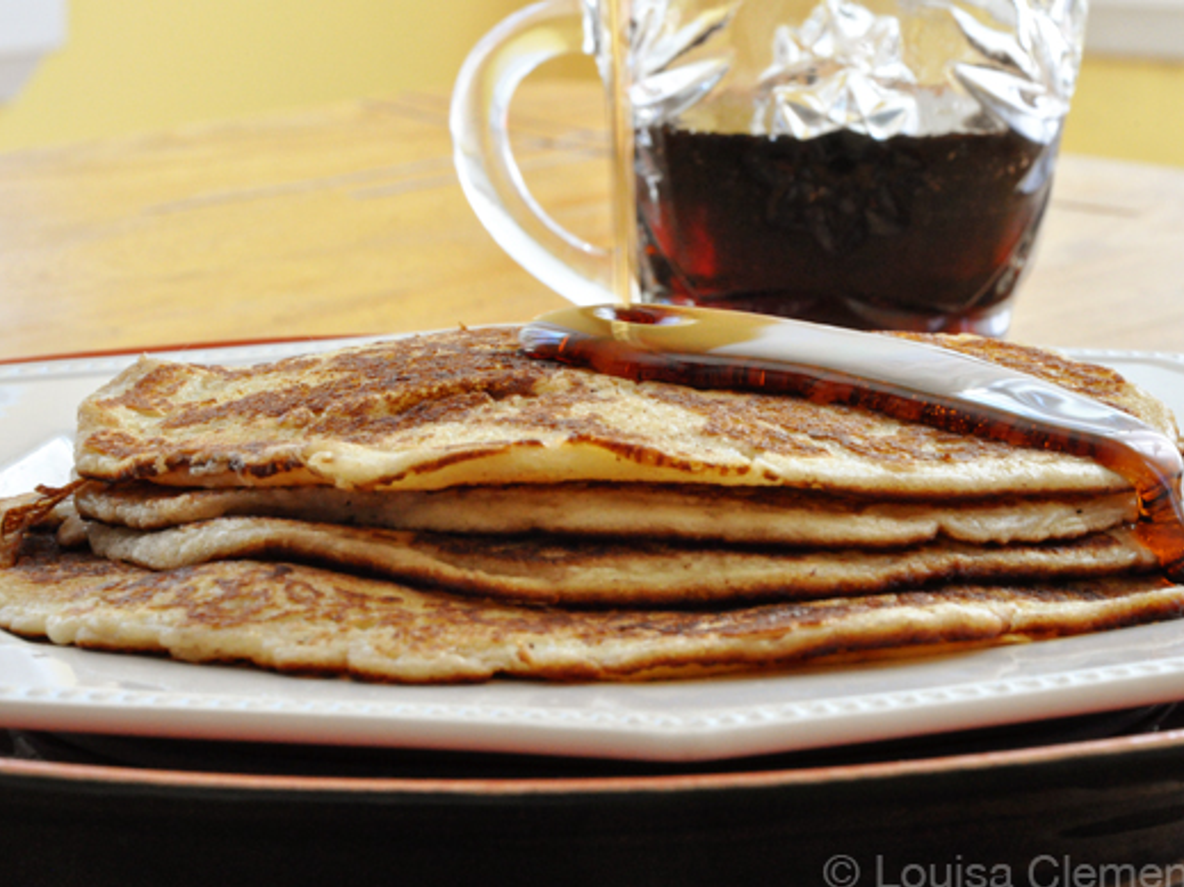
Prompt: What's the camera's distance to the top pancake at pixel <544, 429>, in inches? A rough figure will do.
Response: Its depth is about 10 inches.

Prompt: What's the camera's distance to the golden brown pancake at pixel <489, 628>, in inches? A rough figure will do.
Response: Its depth is about 9 inches.

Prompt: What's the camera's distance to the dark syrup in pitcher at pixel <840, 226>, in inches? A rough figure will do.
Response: Its depth is about 14 inches.

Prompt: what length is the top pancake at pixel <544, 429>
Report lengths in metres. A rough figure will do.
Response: Around 0.14 metres, longest side.

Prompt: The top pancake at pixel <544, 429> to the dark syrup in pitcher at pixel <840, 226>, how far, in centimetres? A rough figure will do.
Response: 12 centimetres

